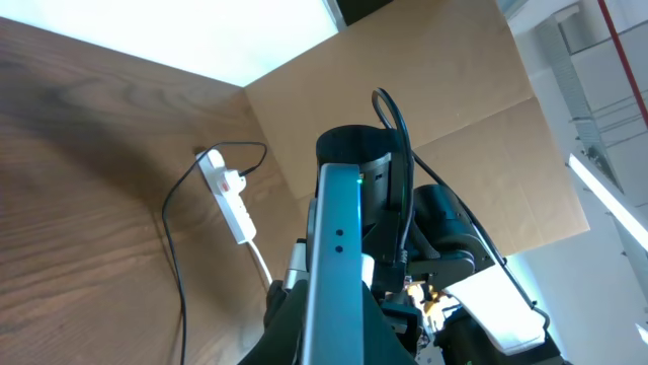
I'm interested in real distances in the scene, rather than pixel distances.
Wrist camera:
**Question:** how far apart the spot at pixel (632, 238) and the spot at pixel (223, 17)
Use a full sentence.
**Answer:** distance from the spot at pixel (632, 238) to the spot at pixel (223, 17) is roughly 4.17 m

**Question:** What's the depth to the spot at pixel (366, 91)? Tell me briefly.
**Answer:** The spot at pixel (366, 91) sits 1.00 m from the camera.

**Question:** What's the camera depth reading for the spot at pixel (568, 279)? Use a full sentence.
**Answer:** From the viewpoint of this photo, the spot at pixel (568, 279) is 3.47 m away.

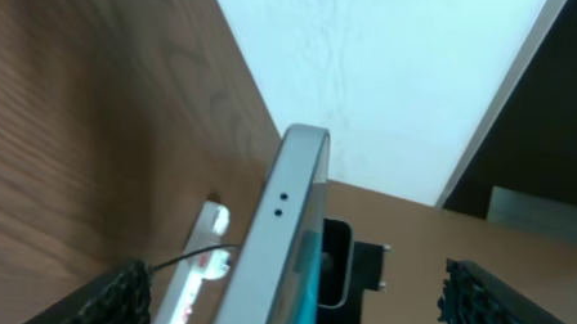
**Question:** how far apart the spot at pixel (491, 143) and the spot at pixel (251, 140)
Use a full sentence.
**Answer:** distance from the spot at pixel (491, 143) to the spot at pixel (251, 140) is roughly 0.42 m

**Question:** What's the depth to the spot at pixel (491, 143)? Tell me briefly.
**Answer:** The spot at pixel (491, 143) sits 0.71 m from the camera.

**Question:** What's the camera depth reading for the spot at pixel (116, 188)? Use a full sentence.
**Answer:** From the viewpoint of this photo, the spot at pixel (116, 188) is 0.44 m away.

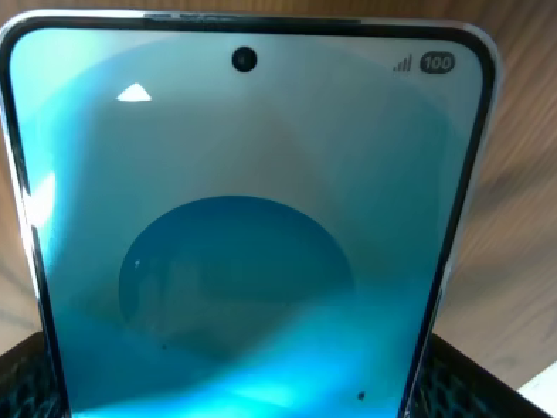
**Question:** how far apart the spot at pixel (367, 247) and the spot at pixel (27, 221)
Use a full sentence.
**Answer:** distance from the spot at pixel (367, 247) to the spot at pixel (27, 221) is roughly 0.06 m

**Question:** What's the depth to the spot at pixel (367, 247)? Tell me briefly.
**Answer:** The spot at pixel (367, 247) sits 0.08 m from the camera.

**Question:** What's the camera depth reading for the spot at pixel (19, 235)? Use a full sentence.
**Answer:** From the viewpoint of this photo, the spot at pixel (19, 235) is 0.22 m away.

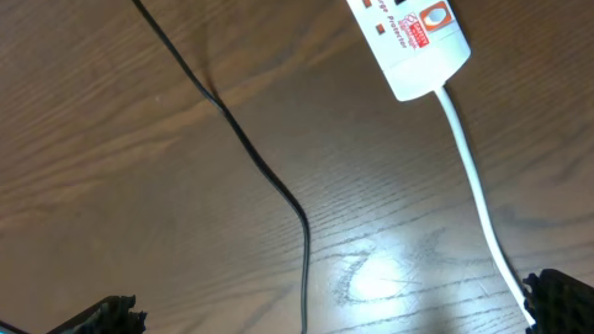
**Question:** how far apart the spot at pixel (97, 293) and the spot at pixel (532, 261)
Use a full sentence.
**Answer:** distance from the spot at pixel (97, 293) to the spot at pixel (532, 261) is roughly 0.46 m

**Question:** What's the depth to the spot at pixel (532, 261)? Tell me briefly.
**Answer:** The spot at pixel (532, 261) sits 0.34 m from the camera.

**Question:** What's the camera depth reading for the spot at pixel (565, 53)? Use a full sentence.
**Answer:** From the viewpoint of this photo, the spot at pixel (565, 53) is 0.29 m away.

